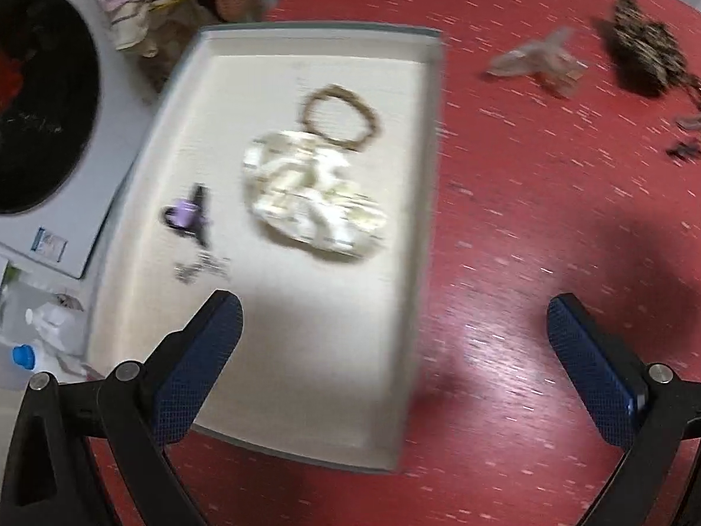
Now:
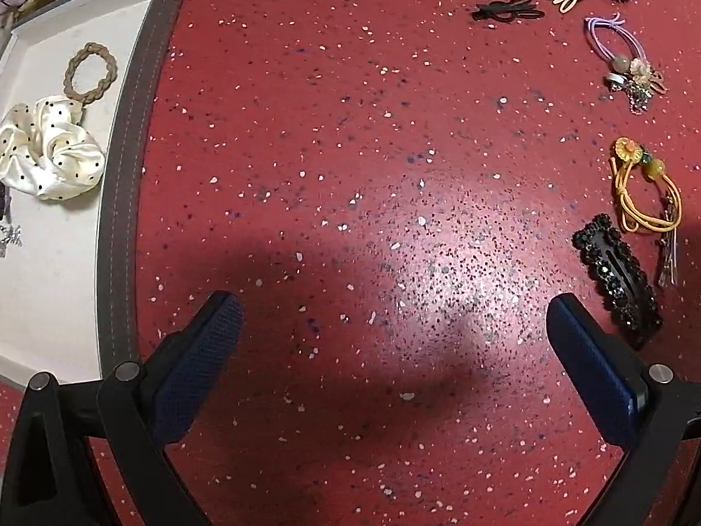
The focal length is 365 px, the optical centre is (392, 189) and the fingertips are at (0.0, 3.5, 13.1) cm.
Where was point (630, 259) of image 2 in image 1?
out of view
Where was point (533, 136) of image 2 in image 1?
[700, 253]
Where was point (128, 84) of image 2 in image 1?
[424, 151]
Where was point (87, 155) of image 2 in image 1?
[368, 211]
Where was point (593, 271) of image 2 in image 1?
out of view
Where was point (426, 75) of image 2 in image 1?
[644, 200]
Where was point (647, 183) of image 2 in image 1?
out of view
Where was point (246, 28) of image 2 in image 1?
[508, 125]
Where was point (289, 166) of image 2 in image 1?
[563, 260]
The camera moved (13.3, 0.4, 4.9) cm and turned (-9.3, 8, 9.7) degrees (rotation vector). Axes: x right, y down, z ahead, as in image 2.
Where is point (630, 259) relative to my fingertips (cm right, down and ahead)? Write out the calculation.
In image 1: out of view, so can't triangulate
Estimated depth ≈ 16.6 cm
Right of the camera ≈ 13.0 cm
Down from the camera ≈ 3.8 cm
Offset = (right, down, depth) − fingertips = (13.0, 3.8, 16.6) − (0.0, 3.5, 13.1) = (13.0, 0.3, 3.5) cm
Between the fingers? no
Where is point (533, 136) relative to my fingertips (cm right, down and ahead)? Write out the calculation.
In image 1: (700, 253)
Lens distortion: too large to triangulate
Estimated depth ≈ 19.2 cm
Right of the camera ≈ 7.9 cm
Down from the camera ≈ -3.0 cm
Offset = (right, down, depth) − fingertips = (7.9, -3.0, 19.2) − (0.0, 3.5, 13.1) = (7.9, -6.5, 6.1) cm
Between the fingers? no
